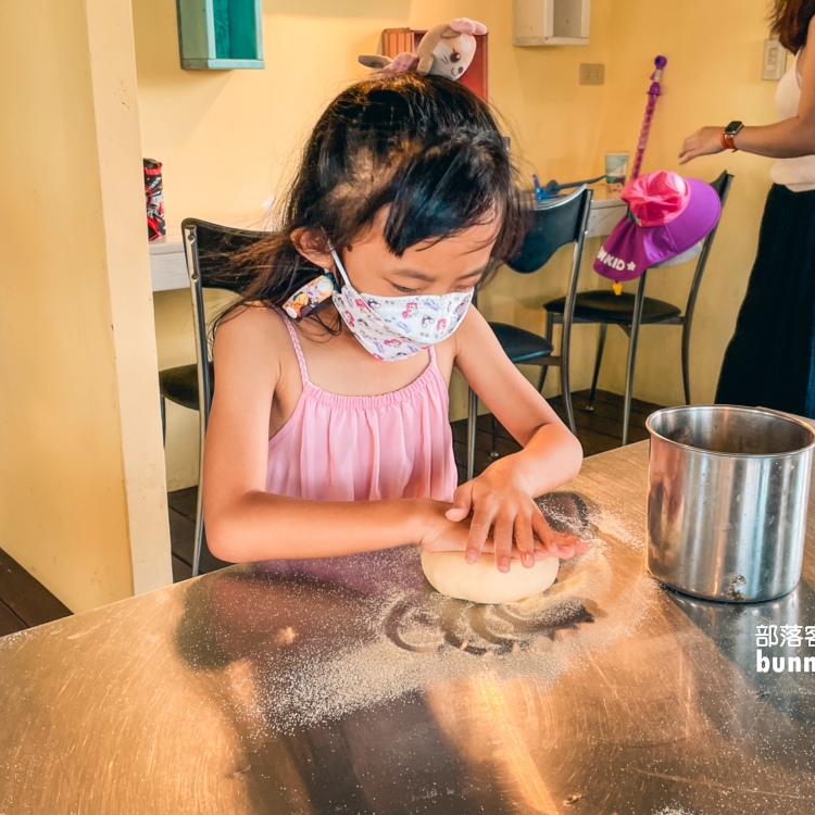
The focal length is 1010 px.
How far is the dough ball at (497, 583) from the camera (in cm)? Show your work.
Opposite edges: (422, 569), (556, 577)
Physical size ≈ 10.9 cm
Size in pixels = sqrt((556 - 422)^2 + (577 - 569)^2) = 134 px
Depth = focal length * physical size / size in pixels = 1010 * 10.9 / 134 = 82.2 cm
